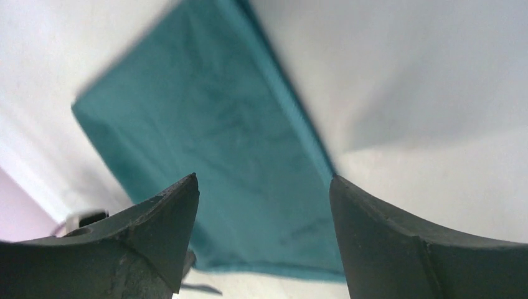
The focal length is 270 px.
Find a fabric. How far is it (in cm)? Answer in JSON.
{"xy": [191, 109], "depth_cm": 19.9}
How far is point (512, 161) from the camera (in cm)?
11.8
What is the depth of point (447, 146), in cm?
12.8
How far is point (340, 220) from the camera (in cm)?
12.8
